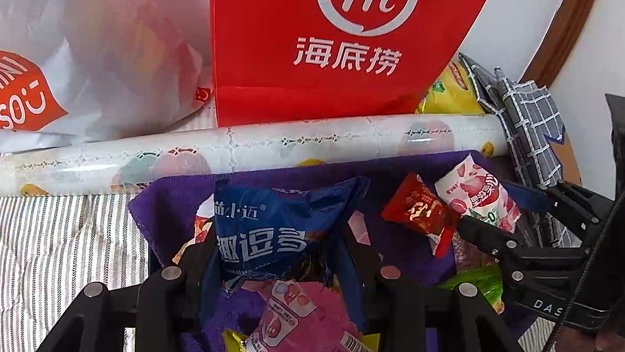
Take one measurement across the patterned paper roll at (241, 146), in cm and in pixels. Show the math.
Real size ≈ 3.5 cm
Edges: (239, 126), (244, 171)
Size in pixels = √((244 − 239)² + (171 − 126)²) = 45 px
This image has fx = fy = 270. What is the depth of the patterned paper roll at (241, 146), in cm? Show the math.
Distance = focal length × real size / size in pixels = 270 × 3.5 / 45 = 21.0 cm
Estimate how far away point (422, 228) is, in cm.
20.0
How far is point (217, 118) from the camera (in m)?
0.256
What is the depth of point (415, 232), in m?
0.212
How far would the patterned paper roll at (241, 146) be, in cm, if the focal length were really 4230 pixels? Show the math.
Distance = focal length × real size / size in pixels = 4230 × 3.5 / 45 = 329.0 cm
